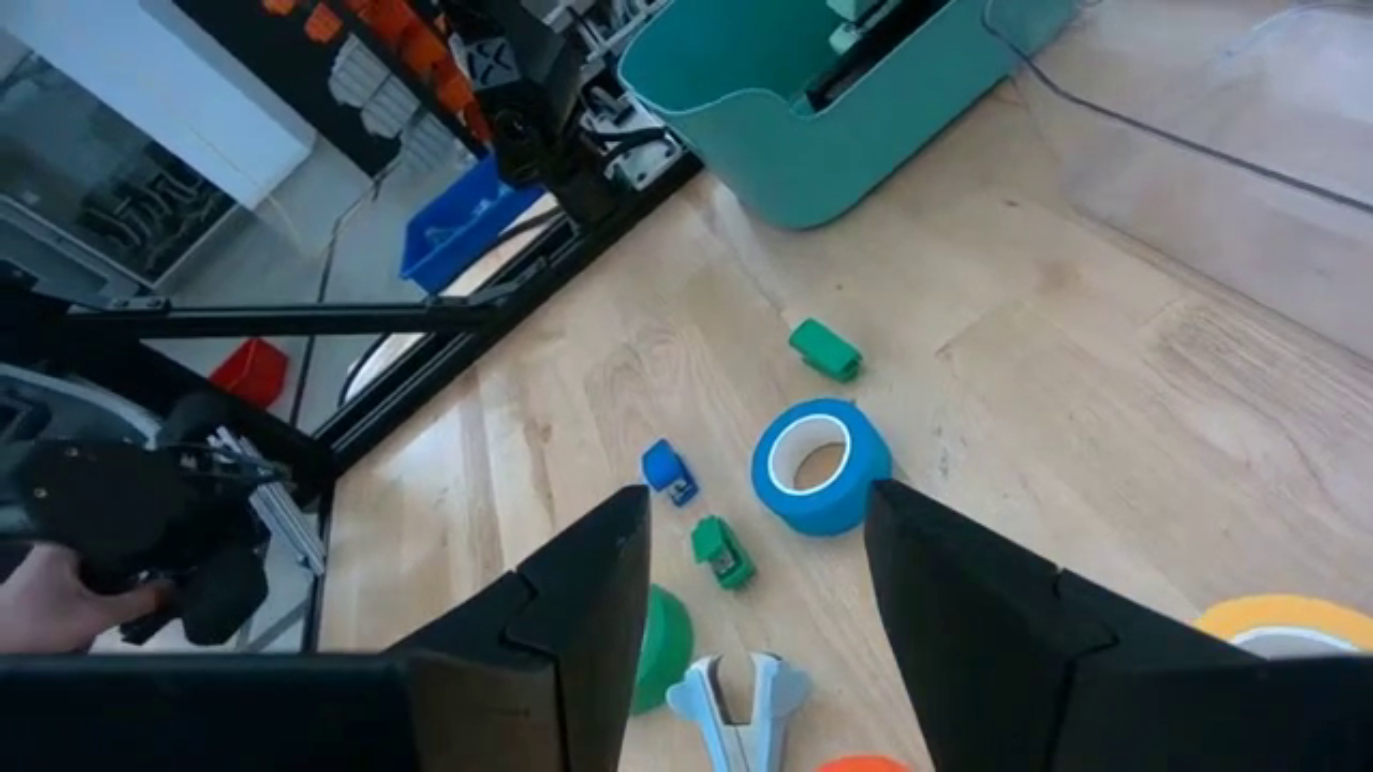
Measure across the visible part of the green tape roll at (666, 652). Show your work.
True size ≈ 5.0 cm
Edges: (656, 706), (675, 596)
Size in pixels = √((675 − 656)² + (706 − 596)²) = 112 px
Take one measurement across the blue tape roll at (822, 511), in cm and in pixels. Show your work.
True size ≈ 6.0 cm
Edges: (775, 513), (868, 421)
Size in pixels = √((868 − 775)² + (513 − 421)²) = 131 px
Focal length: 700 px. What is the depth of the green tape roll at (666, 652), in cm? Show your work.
Depth = focal length × true size ÷ size in pixels = 700 × 5.0 ÷ 112 = 31.2 cm
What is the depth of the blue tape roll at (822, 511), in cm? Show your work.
Depth = focal length × true size ÷ size in pixels = 700 × 6.0 ÷ 131 = 32.1 cm
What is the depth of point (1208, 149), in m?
0.324
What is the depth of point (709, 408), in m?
0.420
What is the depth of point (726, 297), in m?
0.471
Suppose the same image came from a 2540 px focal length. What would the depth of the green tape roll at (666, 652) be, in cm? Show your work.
Depth = focal length × true size ÷ size in pixels = 2540 × 5.0 ÷ 112 = 113.4 cm
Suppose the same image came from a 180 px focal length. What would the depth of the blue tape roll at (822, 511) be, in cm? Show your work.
Depth = focal length × true size ÷ size in pixels = 180 × 6.0 ÷ 131 = 8.2 cm
